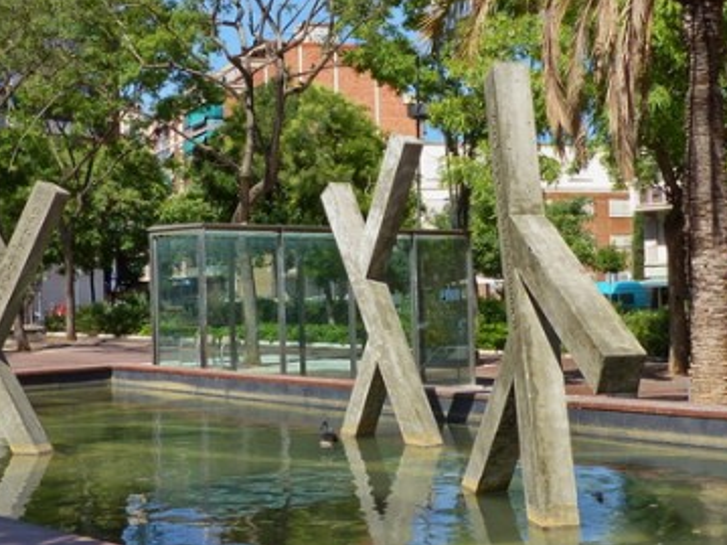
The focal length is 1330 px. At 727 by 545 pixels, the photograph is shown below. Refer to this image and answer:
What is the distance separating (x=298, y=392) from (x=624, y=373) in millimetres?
9548

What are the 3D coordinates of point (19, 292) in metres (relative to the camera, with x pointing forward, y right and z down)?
(10.92, -2.83, 0.17)

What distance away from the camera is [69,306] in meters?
39.0

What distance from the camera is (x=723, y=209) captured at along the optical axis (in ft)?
46.0

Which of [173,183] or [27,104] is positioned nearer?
[27,104]

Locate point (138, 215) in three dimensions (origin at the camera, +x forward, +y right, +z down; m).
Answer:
(48.70, -8.25, -2.09)

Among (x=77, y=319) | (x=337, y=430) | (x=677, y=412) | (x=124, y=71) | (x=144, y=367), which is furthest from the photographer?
(x=77, y=319)

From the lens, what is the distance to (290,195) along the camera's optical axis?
137 ft

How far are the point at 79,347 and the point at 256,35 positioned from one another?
1287 cm

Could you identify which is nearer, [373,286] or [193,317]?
[373,286]

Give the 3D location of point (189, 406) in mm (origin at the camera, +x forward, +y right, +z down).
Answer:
(17129, -2242, 1718)

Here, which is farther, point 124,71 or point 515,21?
point 124,71

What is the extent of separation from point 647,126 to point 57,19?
13591 millimetres

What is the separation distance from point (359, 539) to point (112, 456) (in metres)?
4.66

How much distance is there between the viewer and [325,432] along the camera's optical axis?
1234 centimetres

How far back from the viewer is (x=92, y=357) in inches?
1130

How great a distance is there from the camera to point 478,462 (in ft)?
28.8

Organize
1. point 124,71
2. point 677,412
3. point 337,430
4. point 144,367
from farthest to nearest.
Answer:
1. point 124,71
2. point 144,367
3. point 337,430
4. point 677,412

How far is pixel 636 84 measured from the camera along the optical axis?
44.6ft

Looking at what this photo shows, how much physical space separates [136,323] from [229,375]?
27084 mm

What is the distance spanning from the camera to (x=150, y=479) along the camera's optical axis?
407 inches

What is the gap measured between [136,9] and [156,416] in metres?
13.8

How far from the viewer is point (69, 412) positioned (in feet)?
53.1
